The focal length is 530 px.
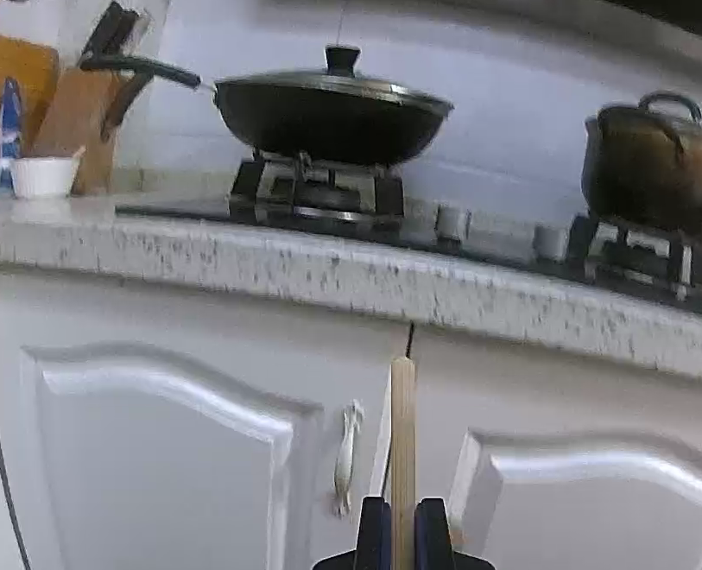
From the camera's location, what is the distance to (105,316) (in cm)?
45.1

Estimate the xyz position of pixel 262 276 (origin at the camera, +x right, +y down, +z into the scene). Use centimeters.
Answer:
(-6.6, -0.7, 39.9)

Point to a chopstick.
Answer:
[401,431]

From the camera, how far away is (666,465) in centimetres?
40.0

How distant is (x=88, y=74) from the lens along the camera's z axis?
0.751 metres

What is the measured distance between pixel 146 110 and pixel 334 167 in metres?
0.557

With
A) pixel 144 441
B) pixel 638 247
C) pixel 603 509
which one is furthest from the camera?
pixel 638 247

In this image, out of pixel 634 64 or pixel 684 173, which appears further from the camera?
pixel 634 64

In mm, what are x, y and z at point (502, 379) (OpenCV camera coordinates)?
(122, 74, 409)

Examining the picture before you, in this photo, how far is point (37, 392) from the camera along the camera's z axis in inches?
18.98

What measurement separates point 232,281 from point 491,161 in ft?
2.162

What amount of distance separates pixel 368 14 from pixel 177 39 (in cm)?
38.0

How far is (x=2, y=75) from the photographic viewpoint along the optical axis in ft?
2.285

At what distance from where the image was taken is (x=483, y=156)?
0.925m

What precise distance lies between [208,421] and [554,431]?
0.995 feet

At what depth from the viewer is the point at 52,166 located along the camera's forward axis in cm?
69.3

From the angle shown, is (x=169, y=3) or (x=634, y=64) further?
(x=169, y=3)

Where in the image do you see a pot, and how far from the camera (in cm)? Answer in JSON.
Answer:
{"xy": [660, 167], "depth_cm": 55.6}

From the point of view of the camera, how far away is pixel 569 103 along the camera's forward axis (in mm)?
882

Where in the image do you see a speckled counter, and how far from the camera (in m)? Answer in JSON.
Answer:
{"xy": [318, 265], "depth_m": 0.391}

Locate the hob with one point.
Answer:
(326, 212)
